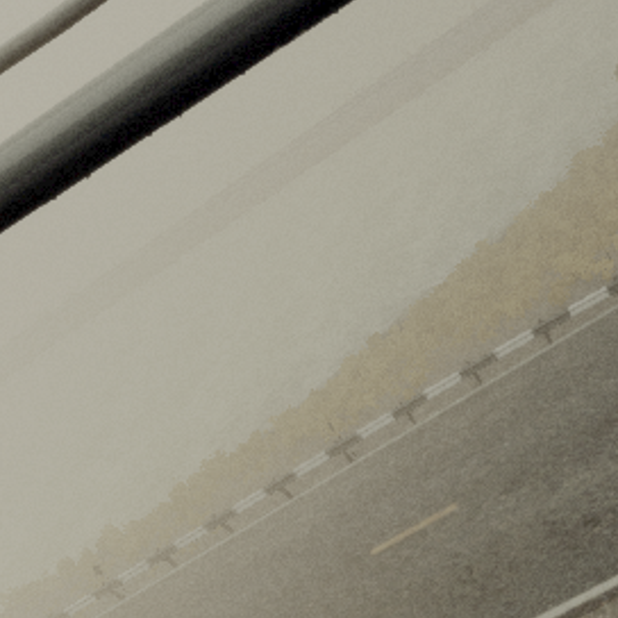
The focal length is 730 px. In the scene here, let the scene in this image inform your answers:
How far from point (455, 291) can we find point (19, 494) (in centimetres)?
2331

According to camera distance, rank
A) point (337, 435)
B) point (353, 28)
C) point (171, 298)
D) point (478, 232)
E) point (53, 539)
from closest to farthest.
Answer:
point (337, 435) < point (478, 232) < point (53, 539) < point (171, 298) < point (353, 28)

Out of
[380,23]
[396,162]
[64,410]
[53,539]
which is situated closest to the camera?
[53,539]

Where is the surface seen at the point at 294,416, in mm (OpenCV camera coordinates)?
(-396, 3310, 21891)

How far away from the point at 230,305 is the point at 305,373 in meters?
11.9

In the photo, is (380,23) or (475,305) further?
(380,23)

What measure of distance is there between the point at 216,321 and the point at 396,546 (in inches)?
889

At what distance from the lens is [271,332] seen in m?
31.1

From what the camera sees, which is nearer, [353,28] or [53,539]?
[53,539]

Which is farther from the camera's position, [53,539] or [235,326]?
[235,326]

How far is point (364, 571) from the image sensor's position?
1521cm

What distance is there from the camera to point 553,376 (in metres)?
16.6

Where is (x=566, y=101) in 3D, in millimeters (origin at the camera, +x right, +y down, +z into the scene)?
(10564, -8183, 30625)

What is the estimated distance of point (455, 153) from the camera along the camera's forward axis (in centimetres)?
3383
